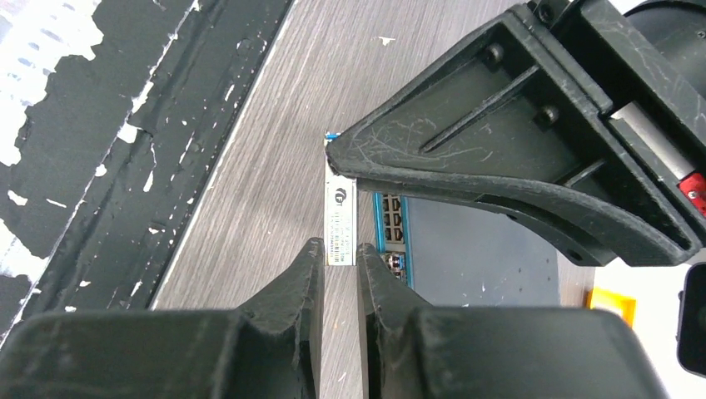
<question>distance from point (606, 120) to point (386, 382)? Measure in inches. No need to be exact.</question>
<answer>4 inches</answer>
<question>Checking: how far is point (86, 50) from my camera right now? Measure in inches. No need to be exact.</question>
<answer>9 inches</answer>
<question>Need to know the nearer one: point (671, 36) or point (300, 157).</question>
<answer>point (671, 36)</answer>
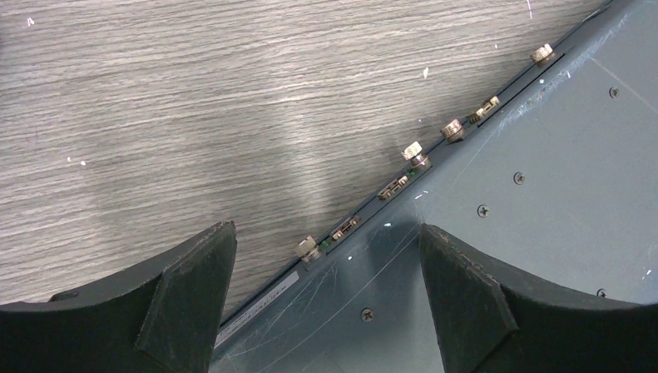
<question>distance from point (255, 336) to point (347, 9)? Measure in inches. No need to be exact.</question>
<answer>7 inches</answer>
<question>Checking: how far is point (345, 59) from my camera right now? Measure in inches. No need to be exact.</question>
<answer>8 inches</answer>
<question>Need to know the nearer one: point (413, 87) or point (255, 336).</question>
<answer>point (255, 336)</answer>
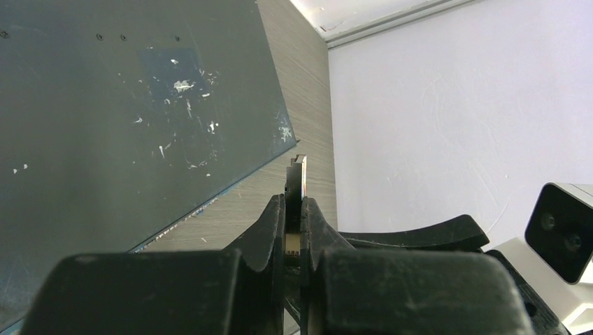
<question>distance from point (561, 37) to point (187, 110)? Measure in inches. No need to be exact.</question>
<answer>30 inches</answer>
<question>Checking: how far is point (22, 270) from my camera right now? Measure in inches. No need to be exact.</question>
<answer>8 inches</answer>
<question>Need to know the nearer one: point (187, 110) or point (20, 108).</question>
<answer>point (20, 108)</answer>
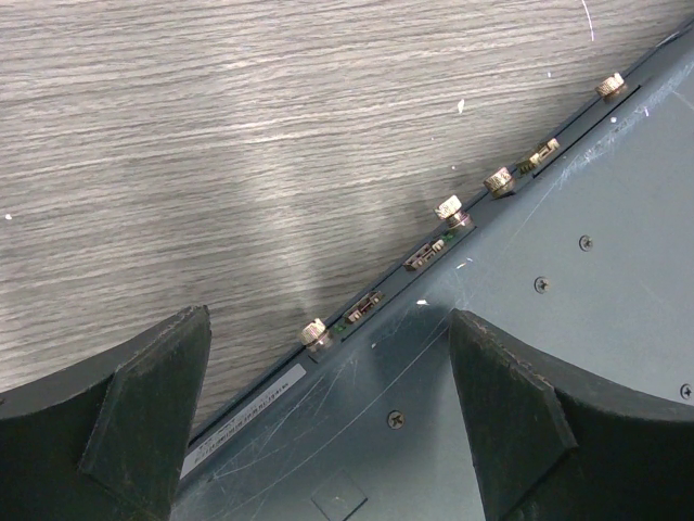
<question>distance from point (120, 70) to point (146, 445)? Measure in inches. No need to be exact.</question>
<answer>6 inches</answer>
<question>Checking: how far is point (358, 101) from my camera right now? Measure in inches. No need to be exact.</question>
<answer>8 inches</answer>
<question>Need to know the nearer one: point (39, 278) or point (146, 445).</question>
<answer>point (146, 445)</answer>
